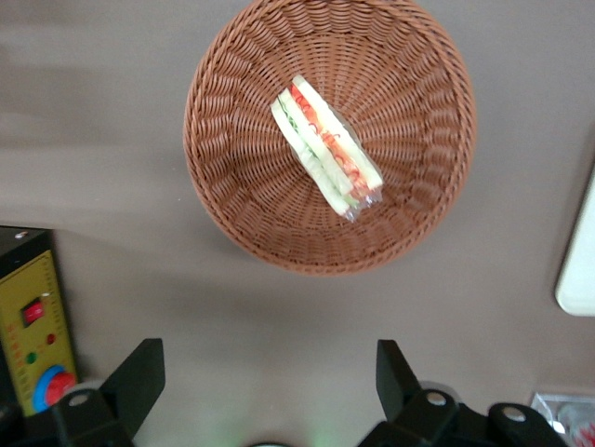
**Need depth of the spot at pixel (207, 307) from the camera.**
505 mm.

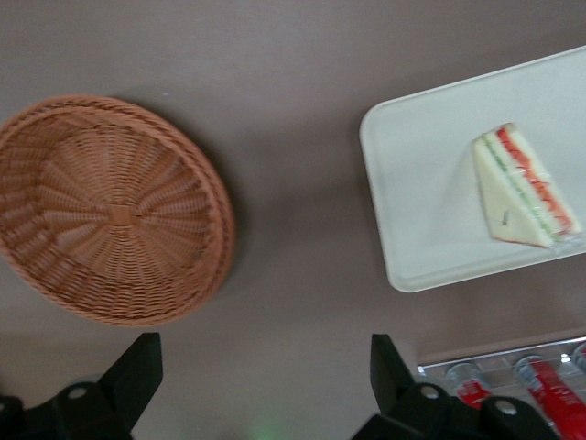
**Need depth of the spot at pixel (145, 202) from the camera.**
452 mm.

